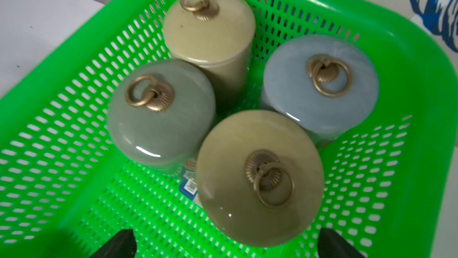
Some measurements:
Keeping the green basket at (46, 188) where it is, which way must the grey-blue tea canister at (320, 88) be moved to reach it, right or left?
Left.
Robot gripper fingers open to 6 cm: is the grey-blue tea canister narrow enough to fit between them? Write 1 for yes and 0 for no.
0
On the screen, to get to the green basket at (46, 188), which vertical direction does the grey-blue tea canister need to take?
Down.
